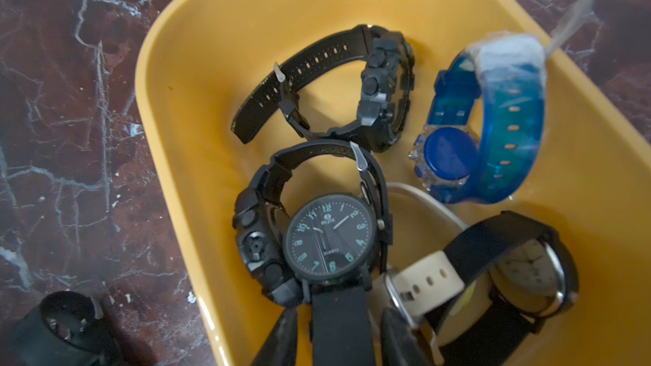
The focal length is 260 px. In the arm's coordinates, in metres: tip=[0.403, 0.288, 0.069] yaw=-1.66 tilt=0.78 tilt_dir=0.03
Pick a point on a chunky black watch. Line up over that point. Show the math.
Chunky black watch: pixel (311, 264)
Going straight down, the gripper lands at: (338, 320)
Gap right in the picture ≈ -0.011 m
Gap up in the picture ≈ 0.018 m
Picture right, in the arm's axes = (cos(yaw), sin(yaw)) = (cos(-1.66), sin(-1.66)) = (-0.089, -0.996)
Picture up, in the arm's axes = (-sin(yaw), cos(yaw)) = (0.996, -0.089)
Move = gap right · picture right + gap up · picture up = -0.011 · (-0.089, -0.996) + 0.018 · (0.996, -0.089) = (0.019, 0.009) m
New position = tip + move = (0.403, 0.288) + (0.019, 0.009) = (0.422, 0.297) m
Length of the move = √(0.019² + 0.009²) = 0.021 m
Lined up already (within 0.02 m)? 0.021 ≥ 0.02, so no
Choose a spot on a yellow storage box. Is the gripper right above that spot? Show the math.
Yellow storage box: pixel (627, 346)
Going straight down, the gripper lands at: (338, 320)
Gap right in the picture ≈ 0.112 m
Gap up in the picture ≈ -0.009 m
Picture right, in the arm's axes = (cos(yaw), sin(yaw)) = (cos(-1.66), sin(-1.66)) = (-0.089, -0.996)
Picture up, in the arm's axes = (-sin(yaw), cos(yaw)) = (0.996, -0.089)
Move = gap right · picture right + gap up · picture up = 0.112 · (-0.089, -0.996) + (-0.009) · (0.996, -0.089) = (-0.019, -0.111) m
New position = tip + move = (0.403, 0.288) + (-0.019, -0.111) = (0.384, 0.177) m
Length of the move = √((-0.019)² + (-0.111)²) = 0.113 m
Lined up (within 0.02 m)? 0.113 ≥ 0.02, so no
